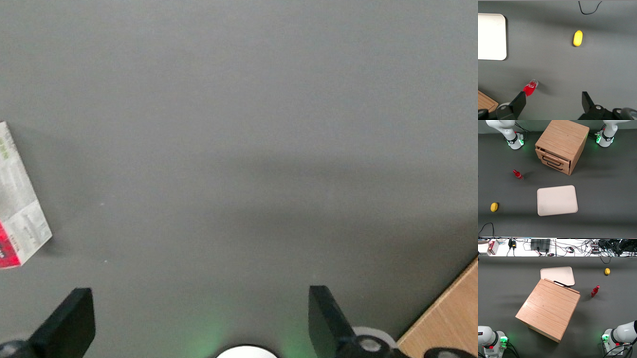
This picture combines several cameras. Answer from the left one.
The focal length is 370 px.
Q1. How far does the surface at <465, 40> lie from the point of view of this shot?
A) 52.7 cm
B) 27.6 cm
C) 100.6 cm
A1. A

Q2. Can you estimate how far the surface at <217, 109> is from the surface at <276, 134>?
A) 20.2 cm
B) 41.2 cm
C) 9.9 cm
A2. C

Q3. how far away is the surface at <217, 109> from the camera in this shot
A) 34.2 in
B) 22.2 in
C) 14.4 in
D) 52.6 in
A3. B

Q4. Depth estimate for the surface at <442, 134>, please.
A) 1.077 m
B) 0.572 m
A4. B

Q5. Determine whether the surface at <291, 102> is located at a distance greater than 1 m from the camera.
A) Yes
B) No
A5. B

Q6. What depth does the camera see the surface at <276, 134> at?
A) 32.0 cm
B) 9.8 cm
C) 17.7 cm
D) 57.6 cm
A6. D

